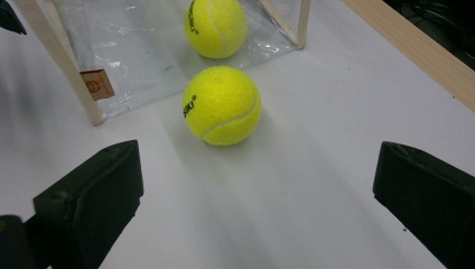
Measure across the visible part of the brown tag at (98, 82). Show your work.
Actual size: about 1.7 cm
Edge pixels: (88, 88), (107, 78)
Size in pixels = sqrt((107 - 88)^2 + (88 - 78)^2) = 21 px
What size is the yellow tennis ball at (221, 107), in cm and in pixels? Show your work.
Actual size: about 6.1 cm
Edge pixels: (221, 66), (221, 145)
Size in pixels = 145 - 66 = 79 px
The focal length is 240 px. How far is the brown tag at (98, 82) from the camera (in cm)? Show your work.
Depth = focal length * actual size / size in pixels = 240 * 1.7 / 21 = 19.4 cm
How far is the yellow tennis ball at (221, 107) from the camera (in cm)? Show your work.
Depth = focal length * actual size / size in pixels = 240 * 6.1 / 79 = 18.5 cm
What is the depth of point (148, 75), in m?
0.262
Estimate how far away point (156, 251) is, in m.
0.179
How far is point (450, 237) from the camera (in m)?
0.064
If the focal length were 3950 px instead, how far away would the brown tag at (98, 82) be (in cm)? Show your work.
Depth = focal length * actual size / size in pixels = 3950 * 1.7 / 21 = 319.8 cm
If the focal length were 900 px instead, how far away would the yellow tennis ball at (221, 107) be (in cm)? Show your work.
Depth = focal length * actual size / size in pixels = 900 * 6.1 / 79 = 69.5 cm
